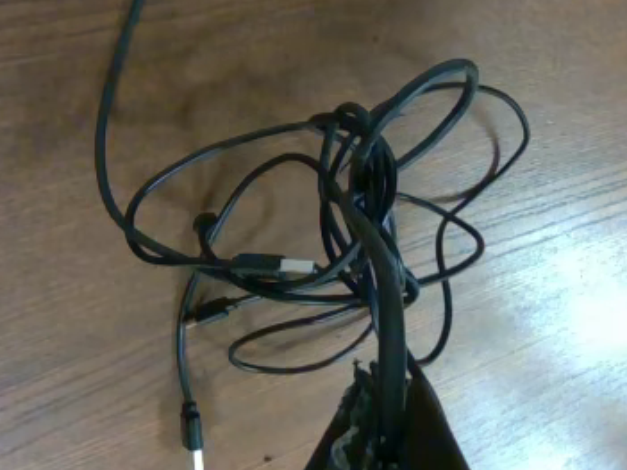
Q: what depth is point (436, 260) at
A: Roughly 33.7 cm from the viewpoint.
Q: Determine the distance from point (131, 358) to point (209, 402).
A: Straight line: 4.8 cm.
Q: Pick the farther one: point (513, 415) or point (133, 444).
A: point (513, 415)
Q: How far is point (513, 415) away from point (100, 395)?
A: The distance is about 25.5 cm.
Q: Estimate the distance from the camera to point (131, 358).
A: Close to 30.2 cm.
Q: distance point (436, 260) and point (347, 31)
A: Around 13.9 cm.
